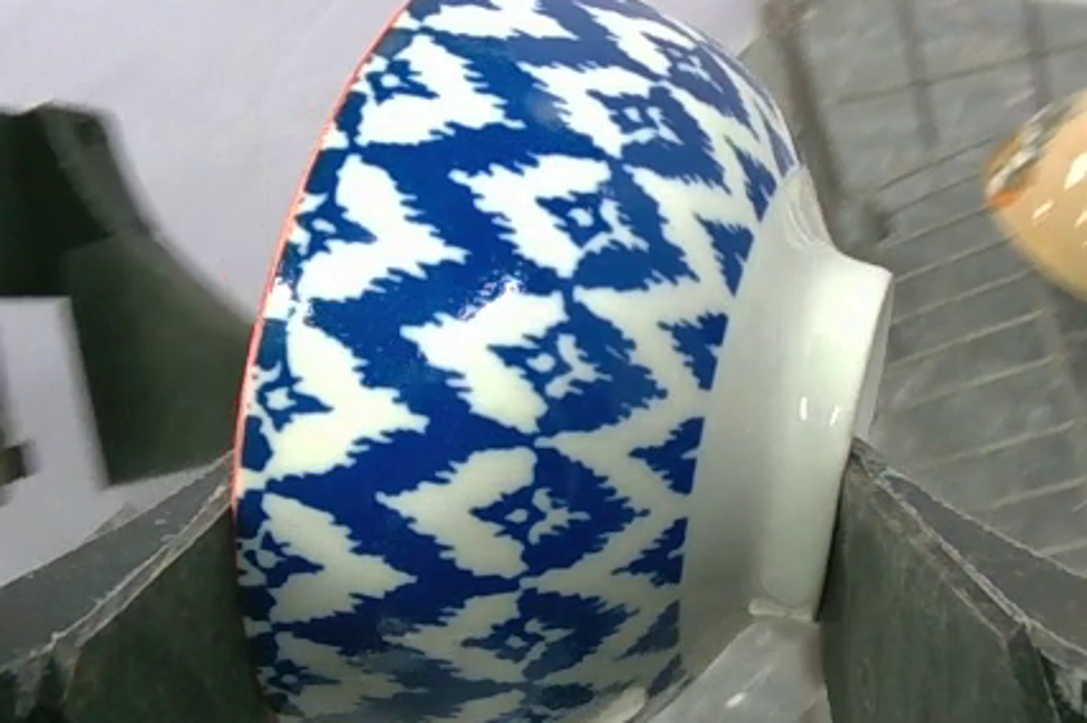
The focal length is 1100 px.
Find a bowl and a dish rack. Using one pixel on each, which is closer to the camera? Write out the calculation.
Bowl: pixel (561, 380), depth ≈ 10.6 cm
Dish rack: pixel (1034, 385), depth ≈ 54.8 cm
Comparison: 10.6 < 54.8
Closer: bowl
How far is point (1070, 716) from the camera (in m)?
0.068
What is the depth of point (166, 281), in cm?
26.5
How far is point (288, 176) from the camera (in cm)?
77.0
